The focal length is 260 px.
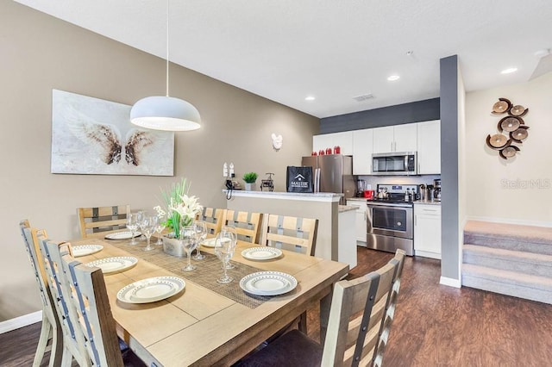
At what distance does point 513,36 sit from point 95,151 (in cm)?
442

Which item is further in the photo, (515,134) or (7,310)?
(515,134)

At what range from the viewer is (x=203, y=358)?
728mm

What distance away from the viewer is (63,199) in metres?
2.46

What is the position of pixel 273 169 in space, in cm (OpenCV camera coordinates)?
(-4, -27, 486)

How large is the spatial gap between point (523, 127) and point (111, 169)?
5704mm

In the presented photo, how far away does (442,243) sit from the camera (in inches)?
123

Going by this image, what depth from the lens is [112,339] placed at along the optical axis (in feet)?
2.63

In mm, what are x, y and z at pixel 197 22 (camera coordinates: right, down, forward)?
(-735, -1514, 2438)

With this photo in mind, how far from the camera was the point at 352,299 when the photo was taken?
64 cm

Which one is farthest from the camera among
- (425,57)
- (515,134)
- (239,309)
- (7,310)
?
(515,134)

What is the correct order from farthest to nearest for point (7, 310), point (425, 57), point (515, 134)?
point (515, 134) > point (425, 57) > point (7, 310)

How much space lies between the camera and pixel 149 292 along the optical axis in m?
1.12

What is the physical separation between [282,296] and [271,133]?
3.97 metres

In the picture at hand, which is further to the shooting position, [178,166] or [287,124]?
[287,124]

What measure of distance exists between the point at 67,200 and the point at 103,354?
226cm

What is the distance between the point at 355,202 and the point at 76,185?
4194mm

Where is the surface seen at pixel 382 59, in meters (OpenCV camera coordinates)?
(1.30, -1.51, 3.16)

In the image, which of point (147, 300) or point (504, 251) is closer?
point (147, 300)

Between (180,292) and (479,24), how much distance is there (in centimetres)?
332

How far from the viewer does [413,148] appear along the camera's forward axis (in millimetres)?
4535

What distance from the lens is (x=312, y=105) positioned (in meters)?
5.11

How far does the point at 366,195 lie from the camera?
529 cm
